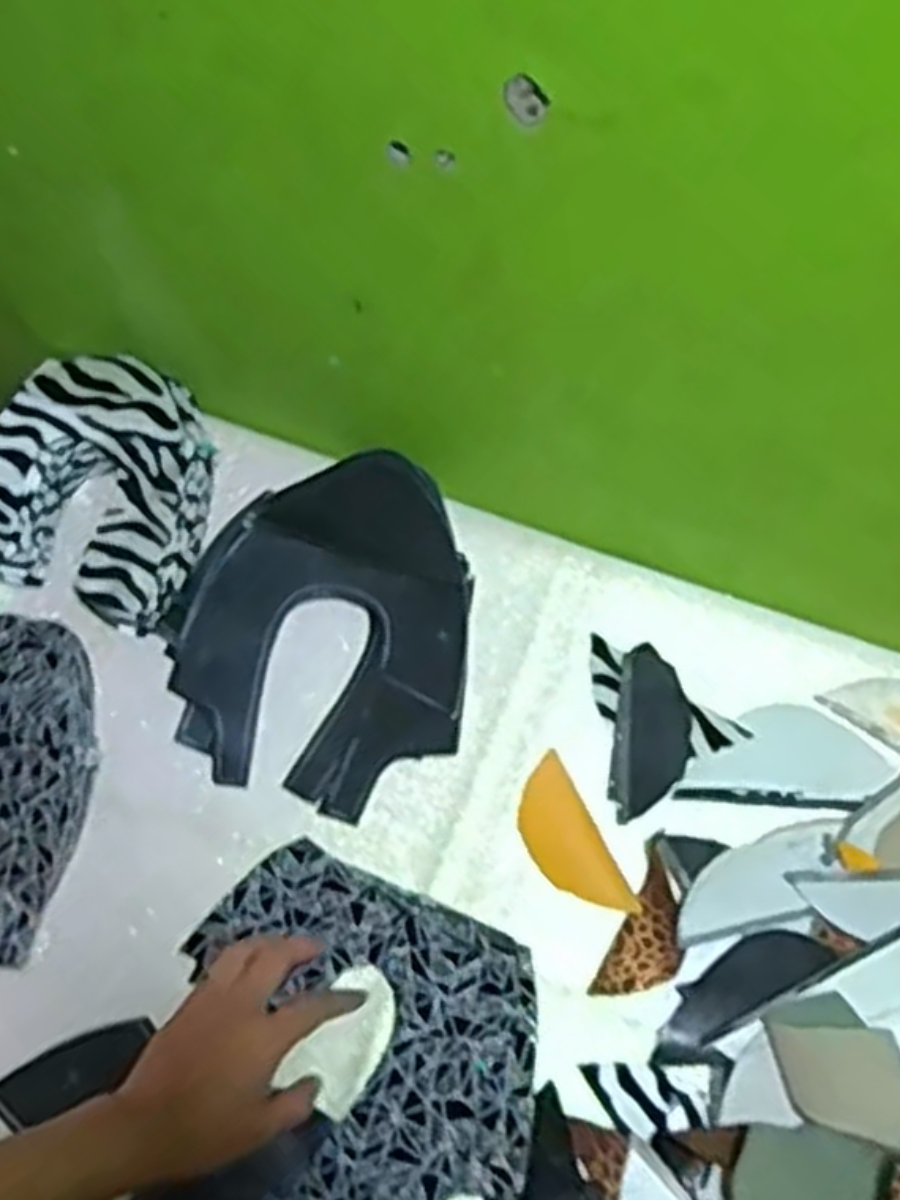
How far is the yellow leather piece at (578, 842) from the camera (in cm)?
68.6
